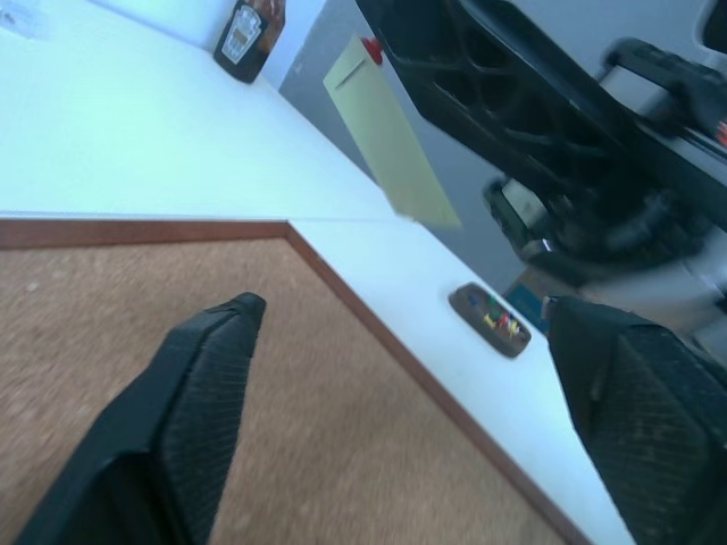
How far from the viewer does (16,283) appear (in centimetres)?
18.3

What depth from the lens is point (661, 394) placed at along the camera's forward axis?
6.3 centimetres

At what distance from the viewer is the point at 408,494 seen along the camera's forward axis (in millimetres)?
219

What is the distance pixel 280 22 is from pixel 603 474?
2.277 feet

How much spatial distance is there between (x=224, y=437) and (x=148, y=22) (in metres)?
0.688

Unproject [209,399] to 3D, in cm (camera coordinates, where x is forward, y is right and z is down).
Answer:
(7.0, -2.4, 2.0)

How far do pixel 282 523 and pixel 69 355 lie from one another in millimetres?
105

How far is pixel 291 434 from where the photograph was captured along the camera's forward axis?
20.6 cm

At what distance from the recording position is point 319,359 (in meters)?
0.264

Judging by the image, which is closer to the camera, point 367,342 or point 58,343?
point 58,343

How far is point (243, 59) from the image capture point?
634mm

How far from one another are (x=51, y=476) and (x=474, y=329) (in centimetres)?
38.9

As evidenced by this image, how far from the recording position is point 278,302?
285mm

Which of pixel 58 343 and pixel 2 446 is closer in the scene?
pixel 2 446

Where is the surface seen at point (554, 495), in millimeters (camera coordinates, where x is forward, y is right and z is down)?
(307, 133, 154)

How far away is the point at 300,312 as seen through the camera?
290 millimetres

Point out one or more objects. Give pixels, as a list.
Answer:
- pale green note (392, 141)
- red pushpin (369, 47)

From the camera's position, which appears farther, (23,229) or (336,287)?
(336,287)
